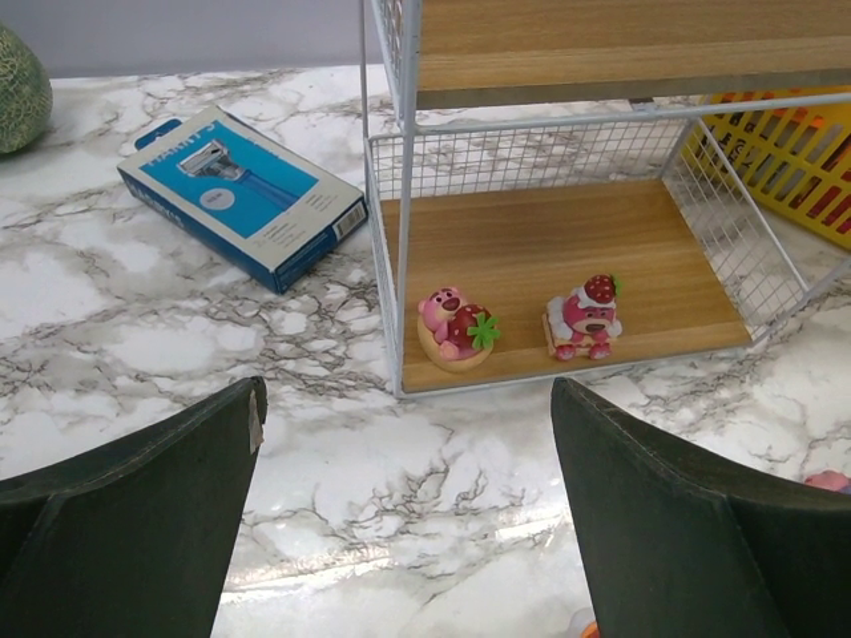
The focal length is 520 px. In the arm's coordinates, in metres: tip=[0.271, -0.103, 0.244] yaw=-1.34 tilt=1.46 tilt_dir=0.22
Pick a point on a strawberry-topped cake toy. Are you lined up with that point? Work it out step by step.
Strawberry-topped cake toy: at (583, 326)
Where the gripper would land if it went straight down: (397, 546)
Error right in the image: about 0.127 m
Error up in the image: about 0.138 m
Image right, in the arm's axes = (cos(yaw), sin(yaw)) = (cos(-1.34), sin(-1.34)) = (0.229, -0.973)
Image up, in the arm's axes = (-sin(yaw), cos(yaw)) = (0.973, 0.229)
Move = error right * image right + error up * image up = 0.127 * (0.229, -0.973) + 0.138 * (0.973, 0.229) = (0.163, -0.092) m
New position = tip + move = (0.271, -0.103) + (0.163, -0.092) = (0.434, -0.195) m
Length of the move = sqrt(0.163^2 + (-0.092)^2) = 0.187 m
Lined up (within 0.02 m)? 0.187 >= 0.02, so no
